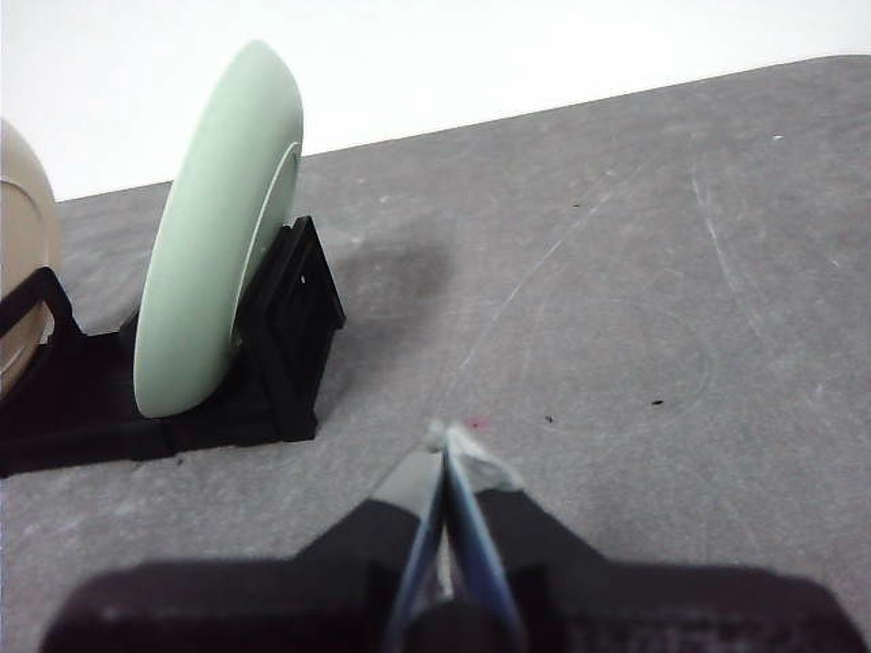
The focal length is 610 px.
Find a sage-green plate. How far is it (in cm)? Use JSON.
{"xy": [232, 196], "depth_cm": 24.6}
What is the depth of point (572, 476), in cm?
27.1
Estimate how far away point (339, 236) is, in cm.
54.0
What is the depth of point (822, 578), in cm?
21.4
